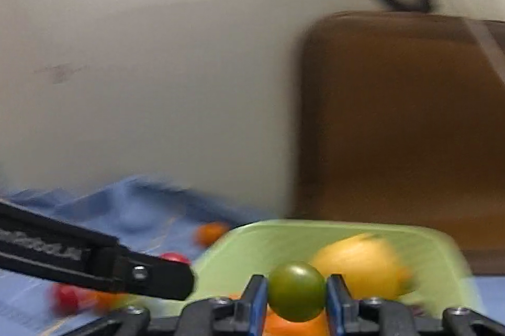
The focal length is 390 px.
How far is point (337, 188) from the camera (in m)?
0.469
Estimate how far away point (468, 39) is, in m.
0.398
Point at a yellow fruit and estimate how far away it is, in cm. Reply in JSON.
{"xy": [369, 265], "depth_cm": 24.3}
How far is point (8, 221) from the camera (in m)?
0.141
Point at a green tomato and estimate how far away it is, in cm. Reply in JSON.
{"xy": [296, 284], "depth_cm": 14.2}
